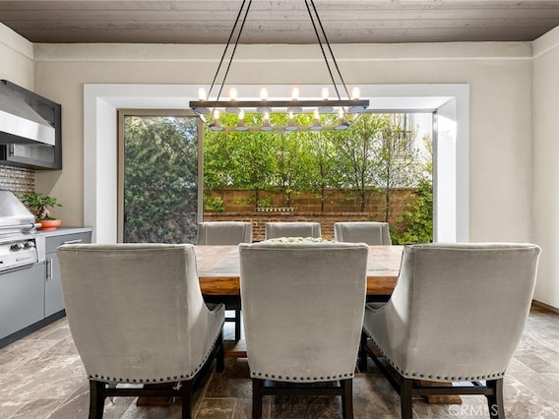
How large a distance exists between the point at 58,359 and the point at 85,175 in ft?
7.03

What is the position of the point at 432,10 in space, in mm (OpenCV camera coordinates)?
(1376, -1793, 3413)

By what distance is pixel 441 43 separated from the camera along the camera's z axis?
4.10 m

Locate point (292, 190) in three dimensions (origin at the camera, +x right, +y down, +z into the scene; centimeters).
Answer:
(17, -25, 500)

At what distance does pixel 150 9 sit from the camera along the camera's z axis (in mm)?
3393

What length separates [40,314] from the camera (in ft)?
10.4

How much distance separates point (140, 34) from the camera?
12.8 feet

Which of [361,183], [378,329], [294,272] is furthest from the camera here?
[361,183]

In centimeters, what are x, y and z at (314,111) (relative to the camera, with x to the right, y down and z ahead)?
(23, -65, 252)

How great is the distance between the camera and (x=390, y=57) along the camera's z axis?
13.5ft

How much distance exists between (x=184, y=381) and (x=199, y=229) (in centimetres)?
192

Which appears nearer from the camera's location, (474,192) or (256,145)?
(474,192)

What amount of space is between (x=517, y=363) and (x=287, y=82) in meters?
3.26

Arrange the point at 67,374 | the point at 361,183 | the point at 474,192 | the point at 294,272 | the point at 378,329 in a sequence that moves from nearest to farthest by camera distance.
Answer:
1. the point at 294,272
2. the point at 378,329
3. the point at 67,374
4. the point at 474,192
5. the point at 361,183

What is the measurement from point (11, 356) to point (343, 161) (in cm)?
401

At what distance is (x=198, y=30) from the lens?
380 cm

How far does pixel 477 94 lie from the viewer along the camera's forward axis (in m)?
4.11

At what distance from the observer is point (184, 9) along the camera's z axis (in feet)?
11.1

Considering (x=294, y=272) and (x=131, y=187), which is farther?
(x=131, y=187)

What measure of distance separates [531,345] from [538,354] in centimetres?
18

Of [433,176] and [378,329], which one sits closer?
[378,329]

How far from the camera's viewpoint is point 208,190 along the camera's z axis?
4890 mm

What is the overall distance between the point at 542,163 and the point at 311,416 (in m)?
3.60
